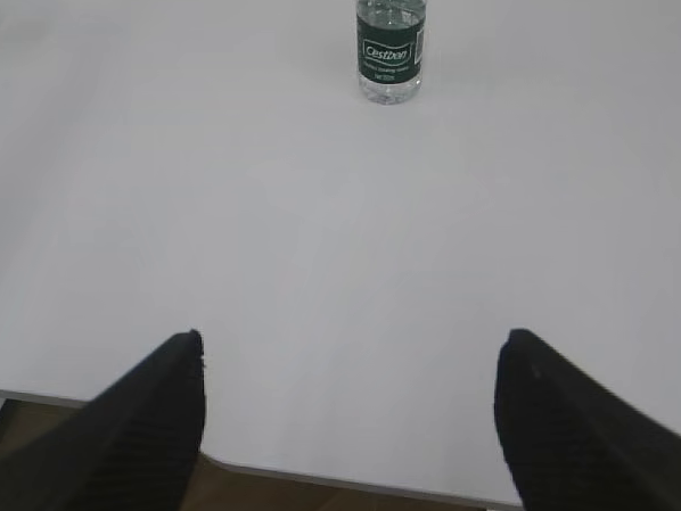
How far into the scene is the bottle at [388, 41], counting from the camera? 45.1cm.
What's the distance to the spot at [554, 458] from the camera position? 9.1cm.
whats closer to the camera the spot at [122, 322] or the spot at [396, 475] The spot at [396, 475].
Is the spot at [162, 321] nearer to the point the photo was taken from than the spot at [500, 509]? No.
